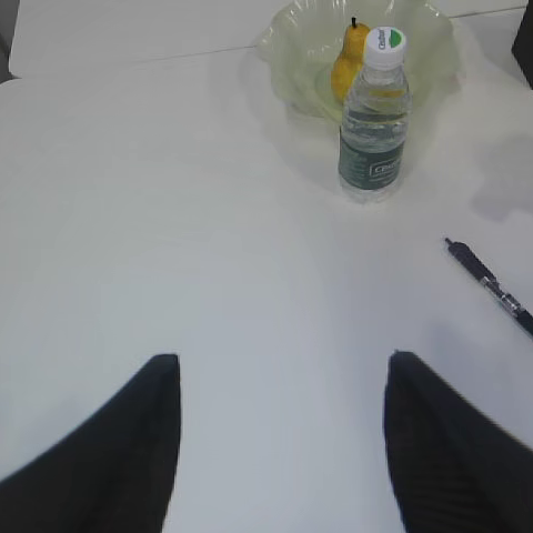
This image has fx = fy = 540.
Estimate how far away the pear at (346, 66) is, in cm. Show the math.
True size ≈ 8.0 cm
Edge pixels: (336, 97), (362, 24)
Size in pixels = sqrt((362 - 336)^2 + (97 - 24)^2) = 77 px
Depth = focal length * true size / size in pixels = 540 * 8.0 / 77 = 56.1 cm
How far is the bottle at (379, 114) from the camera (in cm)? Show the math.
True size ≈ 5.6 cm
Edge pixels: (343, 110), (408, 118)
Size in pixels = sqrt((408 - 343)^2 + (118 - 110)^2) = 65 px
Depth = focal length * true size / size in pixels = 540 * 5.6 / 65 = 46.5 cm
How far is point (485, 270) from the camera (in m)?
0.497
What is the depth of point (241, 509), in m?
0.418
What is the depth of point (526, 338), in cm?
47.1
